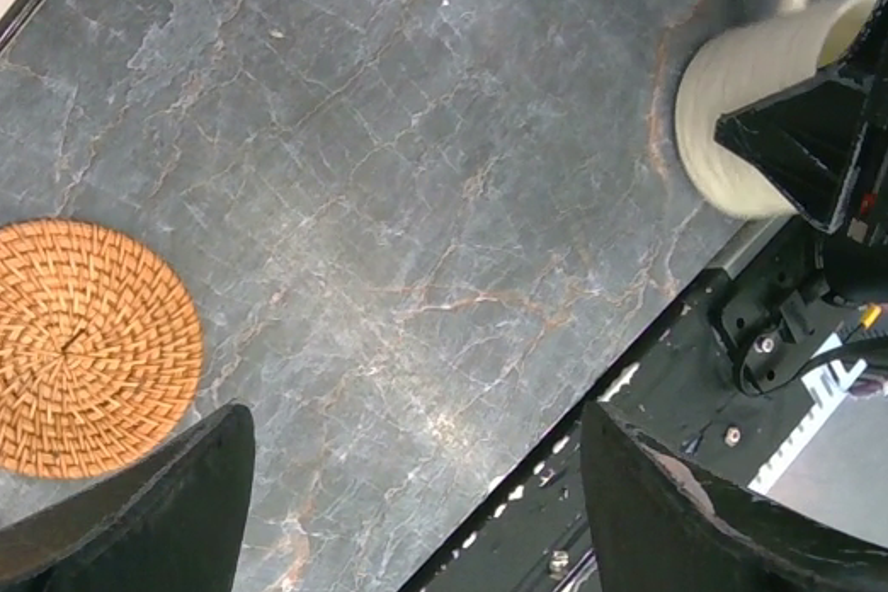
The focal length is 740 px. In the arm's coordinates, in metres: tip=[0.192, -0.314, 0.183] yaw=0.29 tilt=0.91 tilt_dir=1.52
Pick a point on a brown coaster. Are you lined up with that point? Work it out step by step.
Brown coaster: pixel (53, 330)
Where the gripper would land, going straight down: (254, 352)
Error right in the picture ≈ -0.076 m
Error up in the picture ≈ 0.011 m
Picture right, in the arm's axes = (cos(yaw), sin(yaw)) = (cos(0.29), sin(0.29)) = (0.958, 0.286)
Picture up, in the arm's axes = (-sin(yaw), cos(yaw)) = (-0.286, 0.958)
Move = error right × picture right + error up × picture up = -0.076 × (0.958, 0.286) + 0.011 × (-0.286, 0.958) = (-0.076, -0.011) m
Goal = tip + move = (0.192, -0.314) + (-0.076, -0.011) = (0.116, -0.325) m
Distance to move = √((-0.076)² + (-0.011)²) = 0.077 m
Lined up (within 0.02 m)? 0.077 ≥ 0.02, so no
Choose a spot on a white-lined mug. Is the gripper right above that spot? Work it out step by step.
White-lined mug: pixel (754, 60)
Where the gripper would land, going straight down: (254, 352)
Error right in the picture ≈ 0.225 m
Error up in the picture ≈ 0.133 m
Picture right, in the arm's axes = (cos(yaw), sin(yaw)) = (cos(0.29), sin(0.29)) = (0.958, 0.286)
Picture up, in the arm's axes = (-sin(yaw), cos(yaw)) = (-0.286, 0.958)
Move = error right × picture right + error up × picture up = 0.225 × (0.958, 0.286) + 0.133 × (-0.286, 0.958) = (0.178, 0.192) m
Goal = tip + move = (0.192, -0.314) + (0.178, 0.192) = (0.370, -0.122) m
Distance to move = √(0.178² + 0.192²) = 0.262 m
Lined up (within 0.02 m)? 0.262 ≥ 0.02, so no
